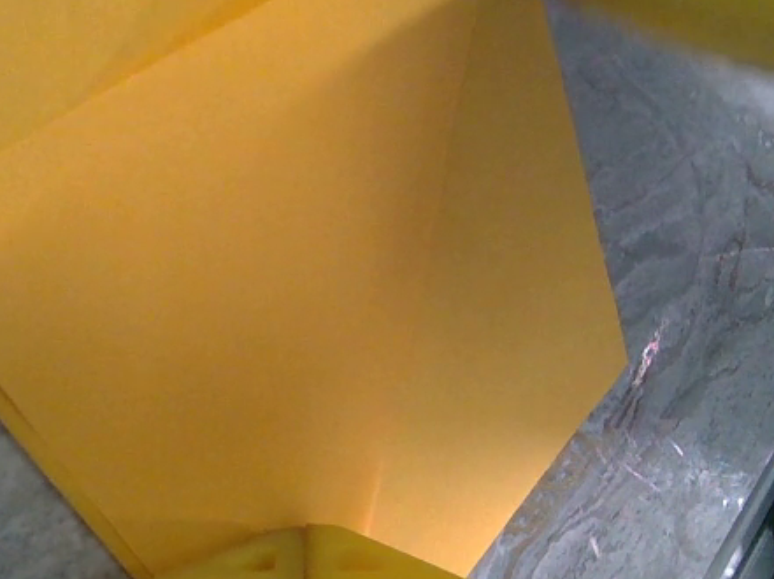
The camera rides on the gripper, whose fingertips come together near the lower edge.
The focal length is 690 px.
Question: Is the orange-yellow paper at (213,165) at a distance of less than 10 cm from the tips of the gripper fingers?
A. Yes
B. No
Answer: A

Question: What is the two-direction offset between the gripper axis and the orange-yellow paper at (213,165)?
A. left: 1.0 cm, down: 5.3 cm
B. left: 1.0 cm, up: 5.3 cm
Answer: B

